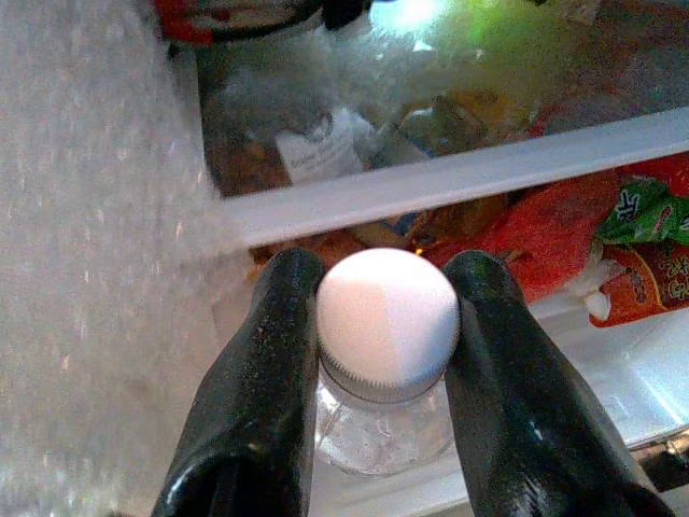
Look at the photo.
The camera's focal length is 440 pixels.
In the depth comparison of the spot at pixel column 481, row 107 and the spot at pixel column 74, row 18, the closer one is the spot at pixel column 74, row 18.
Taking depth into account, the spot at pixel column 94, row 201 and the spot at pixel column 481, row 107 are 37 centimeters apart.
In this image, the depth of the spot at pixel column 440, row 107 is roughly 42 centimeters.
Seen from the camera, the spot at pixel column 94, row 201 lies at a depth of 13 centimeters.
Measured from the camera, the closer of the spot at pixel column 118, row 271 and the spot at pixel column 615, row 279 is the spot at pixel column 118, row 271.
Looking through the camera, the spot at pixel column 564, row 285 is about 44 centimeters away.
